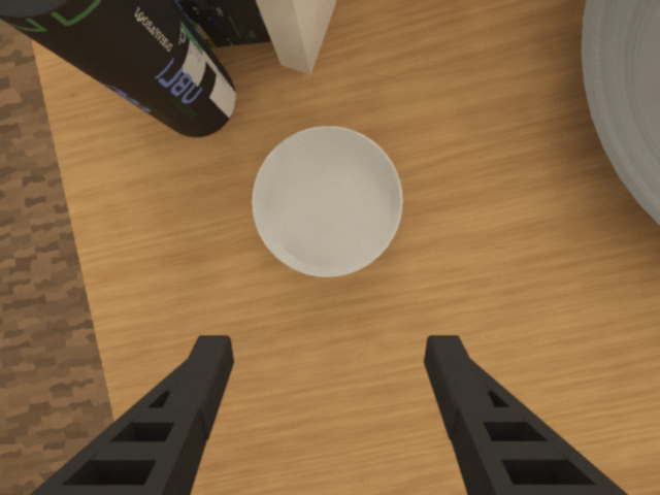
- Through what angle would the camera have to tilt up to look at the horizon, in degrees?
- Around 86°
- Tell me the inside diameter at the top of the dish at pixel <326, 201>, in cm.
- Around 9 cm
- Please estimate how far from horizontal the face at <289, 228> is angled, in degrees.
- Around 0°
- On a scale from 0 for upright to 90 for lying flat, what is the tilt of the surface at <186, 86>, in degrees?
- Around 0°
